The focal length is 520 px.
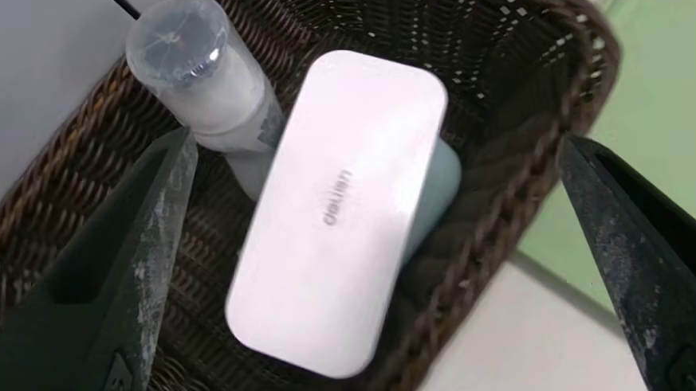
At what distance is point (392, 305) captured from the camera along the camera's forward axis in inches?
9.10

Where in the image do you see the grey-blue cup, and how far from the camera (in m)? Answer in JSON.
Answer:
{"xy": [441, 182], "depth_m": 0.246}

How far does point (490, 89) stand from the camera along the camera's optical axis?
0.29 metres

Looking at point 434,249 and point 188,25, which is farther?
point 434,249

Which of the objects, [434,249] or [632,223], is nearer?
[632,223]

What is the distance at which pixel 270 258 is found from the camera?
0.21m

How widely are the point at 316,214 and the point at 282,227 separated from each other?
1.5 centimetres

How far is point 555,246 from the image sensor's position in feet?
0.96

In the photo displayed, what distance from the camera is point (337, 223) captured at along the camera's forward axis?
8.25 inches

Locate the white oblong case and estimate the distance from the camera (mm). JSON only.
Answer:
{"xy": [338, 209], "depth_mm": 210}

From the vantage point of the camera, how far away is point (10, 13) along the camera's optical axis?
0.20 m

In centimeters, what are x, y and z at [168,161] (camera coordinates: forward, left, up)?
(10.7, 3.8, 0.7)

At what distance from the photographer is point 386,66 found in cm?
22.4

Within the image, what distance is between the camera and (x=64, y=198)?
0.840 ft

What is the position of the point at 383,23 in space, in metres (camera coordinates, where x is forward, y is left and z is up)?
(0.308, -0.021, 0.105)

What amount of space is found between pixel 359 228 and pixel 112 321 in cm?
13.9

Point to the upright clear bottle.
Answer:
(198, 74)

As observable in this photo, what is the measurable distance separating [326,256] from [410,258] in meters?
0.06

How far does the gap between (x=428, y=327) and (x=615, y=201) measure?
0.12 m

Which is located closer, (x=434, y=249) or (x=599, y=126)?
(x=434, y=249)
